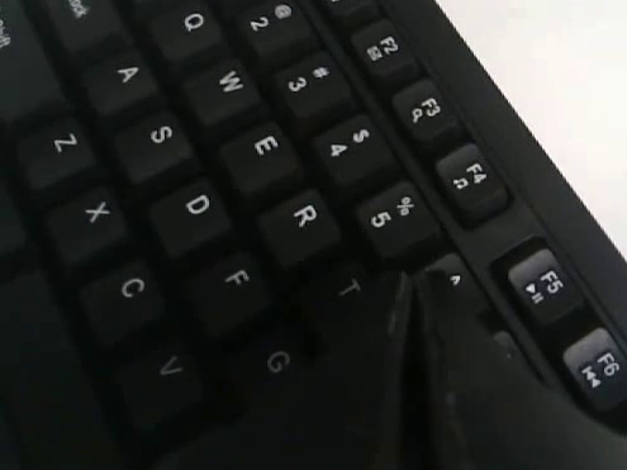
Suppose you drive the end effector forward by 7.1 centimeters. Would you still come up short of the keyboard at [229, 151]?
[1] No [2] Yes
1
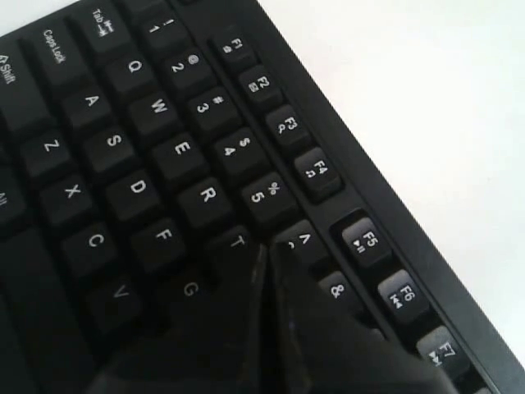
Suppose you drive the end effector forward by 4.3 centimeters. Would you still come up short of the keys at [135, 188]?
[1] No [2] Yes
1
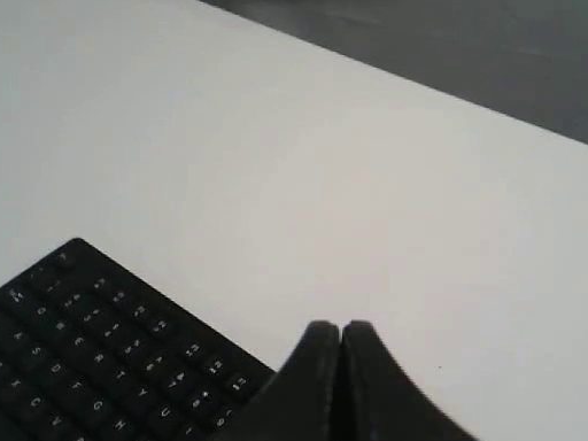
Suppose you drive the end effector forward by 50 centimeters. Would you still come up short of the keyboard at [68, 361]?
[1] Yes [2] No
2
